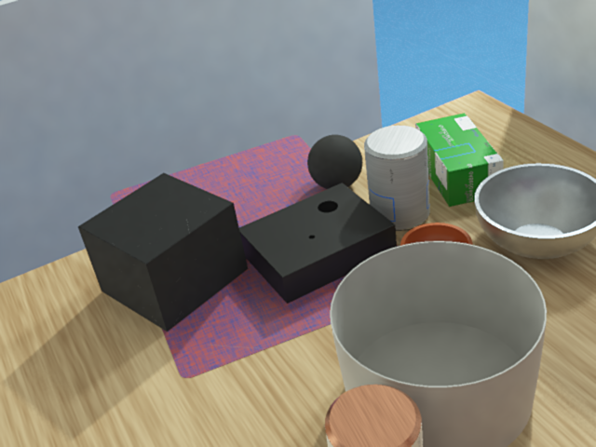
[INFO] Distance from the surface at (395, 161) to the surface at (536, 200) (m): 0.185
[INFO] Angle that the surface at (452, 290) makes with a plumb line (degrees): 3
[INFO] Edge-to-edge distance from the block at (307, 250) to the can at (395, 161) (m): 0.008
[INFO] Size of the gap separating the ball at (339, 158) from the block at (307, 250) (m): 0.017
